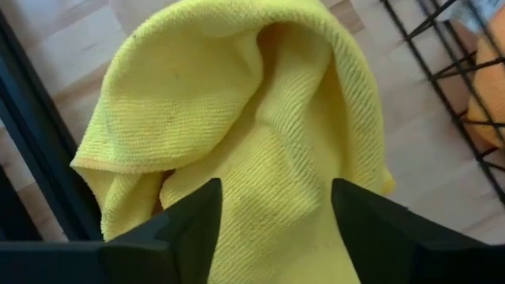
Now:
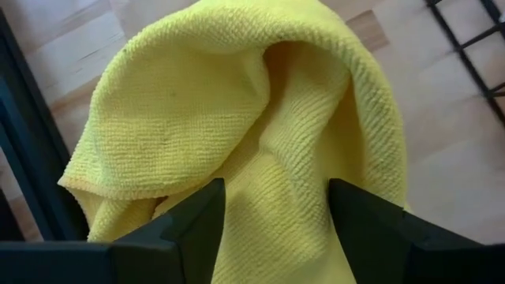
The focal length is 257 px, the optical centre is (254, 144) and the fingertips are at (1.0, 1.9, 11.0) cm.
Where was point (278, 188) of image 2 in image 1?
[274, 154]
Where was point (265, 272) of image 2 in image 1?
[266, 226]
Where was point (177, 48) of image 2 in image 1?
[182, 33]
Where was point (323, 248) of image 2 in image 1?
[316, 201]
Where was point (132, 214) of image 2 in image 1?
[144, 189]
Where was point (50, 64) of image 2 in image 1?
[51, 58]
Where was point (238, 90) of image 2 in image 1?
[235, 69]
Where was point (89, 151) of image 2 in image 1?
[100, 133]
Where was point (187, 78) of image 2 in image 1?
[188, 61]
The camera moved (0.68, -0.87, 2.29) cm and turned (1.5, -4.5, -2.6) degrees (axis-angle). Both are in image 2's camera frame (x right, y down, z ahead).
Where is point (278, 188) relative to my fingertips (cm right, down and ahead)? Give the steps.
In image 1: (274, 154)
Lens distortion: small
Without the rotation = (274, 154) rotated by (-1.5, 4.5, 2.6) degrees = (294, 162)
Disparity in y = 162 - 188 = -26 px
Pixels from centre = 162 - 144 = 18 px
Depth = (focal length * move down - pixels from centre * move ahead) / disparity = (257 * (-0.87) - 18 * 2.29) / (-26) = (-223.59 - 41.22) / (-26) = -264.81 / (-26) = 10.2 cm
Right of the camera = (x - centre x) * depth / focal length = (278 - 254) * 10.2 / 257 = 1.0 cm
Down from the camera = (y - centre y) * depth / focal length = (188 - 144) * 10.2 / 257 = 1.7 cm
From the fingertips = (right, down, depth) - fingertips = (1.0, 1.7, 10.2) - (1.0, 1.9, 11.0) = (0.0, -0.2, -0.8) cm
Between the fingers? yes
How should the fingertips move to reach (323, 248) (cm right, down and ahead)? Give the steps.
In image 1: (316, 201)
Lens distortion: small
Without the rotation = (316, 201) rotated by (-1.5, 4.5, 2.6) degrees = (335, 213)
Disparity in y = 213 - 248 = -35 px
Pixels from centre = 213 - 144 = 69 px
Depth = (focal length * move down - pixels from centre * move ahead) / disparity = (257 * (-0.87) - 69 * 2.29) / (-35) = (-223.59 - 158.01) / (-35) = -381.6 / (-35) = 10.9 cm
Right of the camera = (x - centre x) * depth / focal length = (323 - 254) * 10.9 / 257 = 2.9 cm
Down from the camera = (y - centre y) * depth / focal length = (248 - 144) * 10.9 / 257 = 4.4 cm
From the fingertips = (right, down, depth) - fingertips = (2.9, 4.4, 10.9) - (1.0, 1.9, 11.0) = (1.9, 2.5, -0.1) cm
Between the fingers? no
